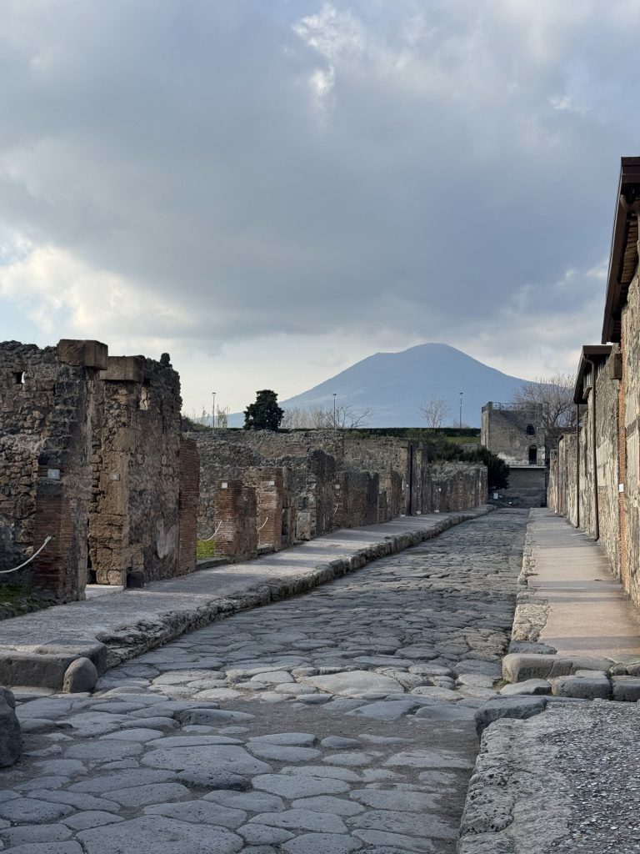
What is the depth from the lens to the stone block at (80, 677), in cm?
547.3
